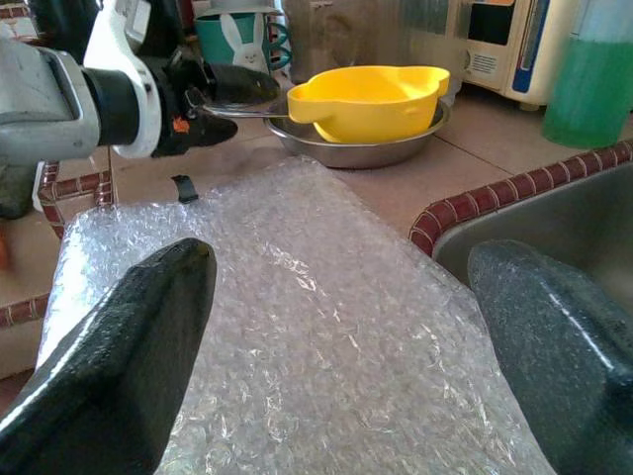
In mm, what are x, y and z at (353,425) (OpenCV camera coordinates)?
(12, 61, 127)

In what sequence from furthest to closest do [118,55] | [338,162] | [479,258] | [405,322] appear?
[338,162]
[118,55]
[405,322]
[479,258]

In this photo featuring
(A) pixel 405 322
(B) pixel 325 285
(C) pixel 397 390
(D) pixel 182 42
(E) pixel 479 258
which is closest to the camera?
(E) pixel 479 258

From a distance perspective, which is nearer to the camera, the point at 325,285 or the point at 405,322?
the point at 405,322

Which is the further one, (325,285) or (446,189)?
(446,189)

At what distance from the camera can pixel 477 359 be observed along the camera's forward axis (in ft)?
0.458

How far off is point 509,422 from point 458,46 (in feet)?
1.219

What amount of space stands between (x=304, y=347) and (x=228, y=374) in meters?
0.030

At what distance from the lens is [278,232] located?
225 millimetres

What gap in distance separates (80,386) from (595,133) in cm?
38.9

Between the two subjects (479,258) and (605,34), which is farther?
(605,34)

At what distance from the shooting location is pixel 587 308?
0.210 feet

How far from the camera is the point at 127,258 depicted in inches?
8.74

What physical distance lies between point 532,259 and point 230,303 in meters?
0.133

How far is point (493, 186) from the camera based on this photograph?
10.95 inches

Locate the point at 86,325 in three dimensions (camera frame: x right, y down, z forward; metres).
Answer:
(-0.036, 0.014, 0.062)

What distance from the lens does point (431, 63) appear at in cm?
41.2

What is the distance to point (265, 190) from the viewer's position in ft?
0.893

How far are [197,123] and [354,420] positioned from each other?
232 mm

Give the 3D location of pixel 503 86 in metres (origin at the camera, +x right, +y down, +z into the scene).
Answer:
(0.187, -0.145, 0.393)

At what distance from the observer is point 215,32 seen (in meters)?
0.411

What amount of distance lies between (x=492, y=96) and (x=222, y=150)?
0.309 meters

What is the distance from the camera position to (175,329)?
0.072 meters
